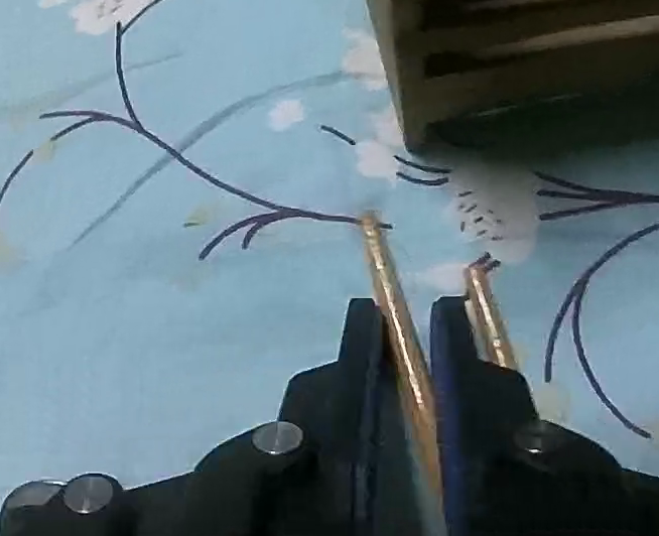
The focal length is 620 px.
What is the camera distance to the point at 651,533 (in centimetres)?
6.3

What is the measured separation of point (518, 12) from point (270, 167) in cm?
6.5

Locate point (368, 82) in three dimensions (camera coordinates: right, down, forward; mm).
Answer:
(9, -44, 142)

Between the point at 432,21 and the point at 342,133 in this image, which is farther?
the point at 342,133

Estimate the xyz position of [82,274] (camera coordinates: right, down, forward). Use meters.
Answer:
(-0.058, 0.003, 0.137)

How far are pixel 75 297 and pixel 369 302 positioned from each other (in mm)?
68

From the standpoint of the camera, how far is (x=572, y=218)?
12.5 centimetres

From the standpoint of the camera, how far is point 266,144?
0.141 meters

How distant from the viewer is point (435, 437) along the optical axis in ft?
0.367

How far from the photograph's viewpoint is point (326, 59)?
14.6 cm

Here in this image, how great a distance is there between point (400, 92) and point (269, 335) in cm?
5.6

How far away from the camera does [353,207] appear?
13.3cm

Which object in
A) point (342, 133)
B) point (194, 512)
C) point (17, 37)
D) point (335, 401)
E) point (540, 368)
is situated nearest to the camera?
point (194, 512)

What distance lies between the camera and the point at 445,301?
0.120 m

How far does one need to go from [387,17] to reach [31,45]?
120 millimetres

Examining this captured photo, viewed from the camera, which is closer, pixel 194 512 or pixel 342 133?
pixel 194 512

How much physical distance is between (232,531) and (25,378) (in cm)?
8.6

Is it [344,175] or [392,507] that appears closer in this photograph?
[392,507]

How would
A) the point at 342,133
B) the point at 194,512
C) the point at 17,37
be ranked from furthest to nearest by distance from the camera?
the point at 17,37
the point at 342,133
the point at 194,512

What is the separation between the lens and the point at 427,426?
4.44 inches

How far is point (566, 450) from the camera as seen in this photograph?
7.8 centimetres

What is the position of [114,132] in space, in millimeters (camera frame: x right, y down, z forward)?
(-55, -32, 147)
